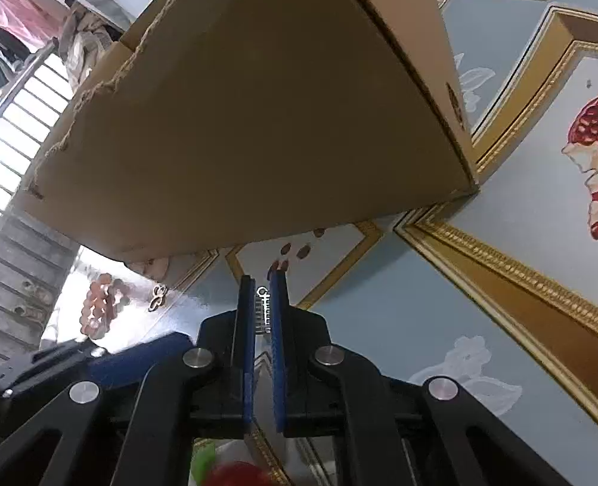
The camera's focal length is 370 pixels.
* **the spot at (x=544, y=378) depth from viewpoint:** 82 mm.
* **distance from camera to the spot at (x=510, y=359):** 92 mm.
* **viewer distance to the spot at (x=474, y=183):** 117 mm.
